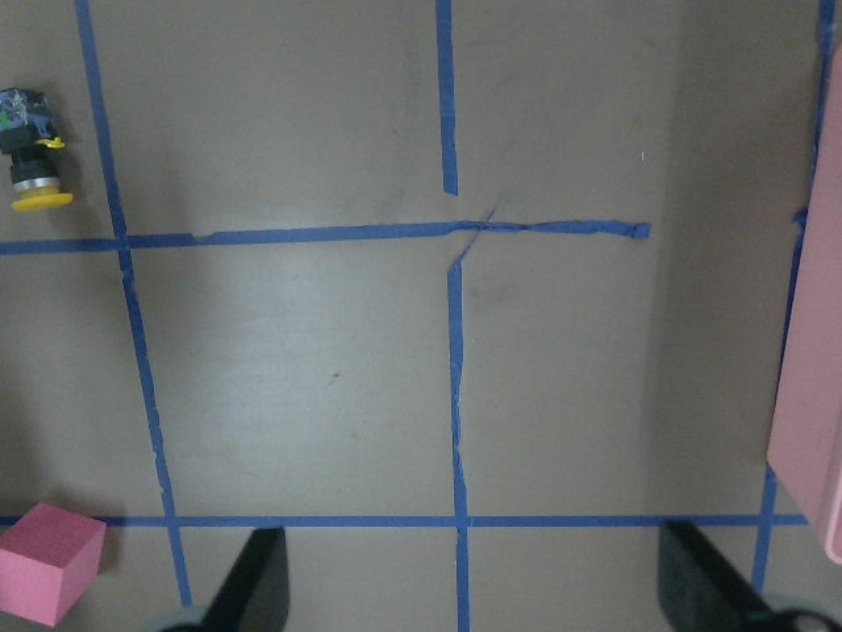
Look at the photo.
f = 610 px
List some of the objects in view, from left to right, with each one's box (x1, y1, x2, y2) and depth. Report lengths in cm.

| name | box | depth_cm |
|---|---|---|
| pink cube | [0, 503, 105, 627] | 47.2 |
| large pink box | [768, 53, 842, 564] | 40.1 |

